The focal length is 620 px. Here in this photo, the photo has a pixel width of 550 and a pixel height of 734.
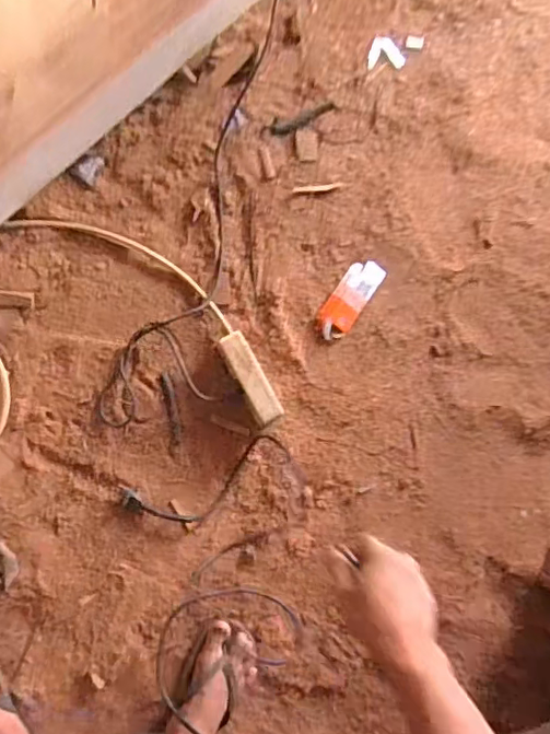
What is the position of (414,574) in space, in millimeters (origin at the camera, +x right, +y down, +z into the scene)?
(128, 191, 558)

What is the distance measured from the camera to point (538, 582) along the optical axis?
1098mm

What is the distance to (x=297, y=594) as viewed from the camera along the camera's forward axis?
3.415ft

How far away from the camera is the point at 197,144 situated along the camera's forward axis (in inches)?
41.85

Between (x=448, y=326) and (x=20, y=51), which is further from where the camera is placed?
(x=448, y=326)

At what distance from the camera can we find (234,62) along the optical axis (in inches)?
42.66

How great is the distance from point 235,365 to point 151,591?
1.308 feet

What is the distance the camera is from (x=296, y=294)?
1.087m

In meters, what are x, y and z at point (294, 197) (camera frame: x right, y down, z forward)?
(0.033, -0.291, 1.100)

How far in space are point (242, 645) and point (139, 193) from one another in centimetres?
77.2

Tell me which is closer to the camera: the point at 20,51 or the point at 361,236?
the point at 20,51

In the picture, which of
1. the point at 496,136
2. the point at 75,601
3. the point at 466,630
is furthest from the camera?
the point at 496,136

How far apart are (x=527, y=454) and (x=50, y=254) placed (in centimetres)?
92.1

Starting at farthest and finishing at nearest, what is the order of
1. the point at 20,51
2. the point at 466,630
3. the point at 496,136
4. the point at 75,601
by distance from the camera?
the point at 496,136 → the point at 466,630 → the point at 75,601 → the point at 20,51

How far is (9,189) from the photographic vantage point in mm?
906

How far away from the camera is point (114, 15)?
32.99 inches

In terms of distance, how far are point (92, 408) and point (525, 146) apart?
96.2 cm

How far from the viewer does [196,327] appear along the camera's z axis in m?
1.035

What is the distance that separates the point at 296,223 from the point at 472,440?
511 mm

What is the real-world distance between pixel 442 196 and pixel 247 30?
446 mm

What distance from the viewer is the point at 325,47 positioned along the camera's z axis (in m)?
1.148

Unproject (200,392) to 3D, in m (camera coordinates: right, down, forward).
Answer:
(-0.124, 0.043, 1.025)

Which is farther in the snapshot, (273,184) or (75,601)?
(273,184)
